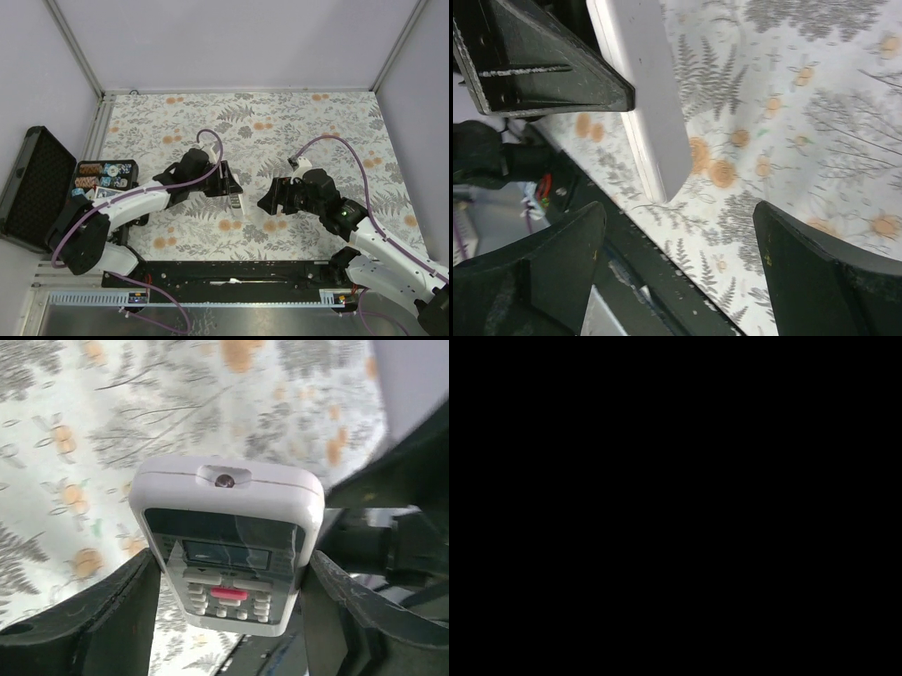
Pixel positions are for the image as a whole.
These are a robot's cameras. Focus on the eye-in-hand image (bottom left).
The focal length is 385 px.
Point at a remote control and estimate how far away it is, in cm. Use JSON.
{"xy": [225, 526], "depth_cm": 10.8}
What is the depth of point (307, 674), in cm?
45.3
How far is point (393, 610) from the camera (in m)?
0.086
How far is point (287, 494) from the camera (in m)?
0.101
